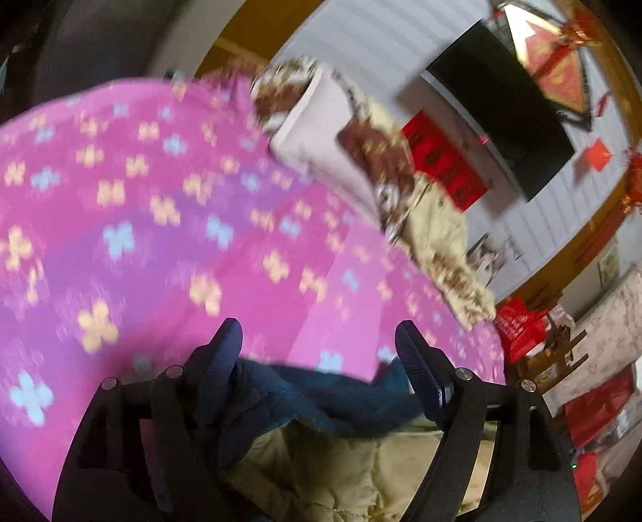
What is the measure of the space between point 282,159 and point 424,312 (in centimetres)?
48.1

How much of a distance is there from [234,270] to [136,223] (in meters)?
0.12

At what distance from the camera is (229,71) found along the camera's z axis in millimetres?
559

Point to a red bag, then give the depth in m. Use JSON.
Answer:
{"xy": [518, 325], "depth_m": 1.038}

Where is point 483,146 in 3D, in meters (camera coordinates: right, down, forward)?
(0.750, -0.525, 0.846)

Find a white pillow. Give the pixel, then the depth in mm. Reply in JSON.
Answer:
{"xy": [317, 132], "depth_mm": 561}

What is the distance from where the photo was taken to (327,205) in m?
0.53

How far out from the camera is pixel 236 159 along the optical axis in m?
0.41

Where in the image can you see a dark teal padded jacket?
(321, 397)

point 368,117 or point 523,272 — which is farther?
point 523,272

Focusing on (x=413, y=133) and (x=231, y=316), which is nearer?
(x=231, y=316)

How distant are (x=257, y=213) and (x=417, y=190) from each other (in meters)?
0.77

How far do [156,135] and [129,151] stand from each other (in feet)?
0.22

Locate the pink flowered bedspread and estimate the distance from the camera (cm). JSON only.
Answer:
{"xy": [160, 241], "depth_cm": 21.8}

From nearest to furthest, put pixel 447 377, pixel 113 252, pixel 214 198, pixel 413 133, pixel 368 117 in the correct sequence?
pixel 447 377 → pixel 113 252 → pixel 214 198 → pixel 368 117 → pixel 413 133

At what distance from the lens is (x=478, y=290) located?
88.0 centimetres

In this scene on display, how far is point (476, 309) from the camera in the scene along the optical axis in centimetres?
79.0

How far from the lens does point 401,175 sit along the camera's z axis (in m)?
0.66

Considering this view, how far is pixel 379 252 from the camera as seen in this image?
561 mm

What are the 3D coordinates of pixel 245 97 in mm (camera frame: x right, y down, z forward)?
(-202, -462, 560)

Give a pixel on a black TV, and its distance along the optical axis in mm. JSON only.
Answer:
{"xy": [501, 125], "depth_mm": 674}

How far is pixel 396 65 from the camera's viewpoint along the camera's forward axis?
75.2 cm
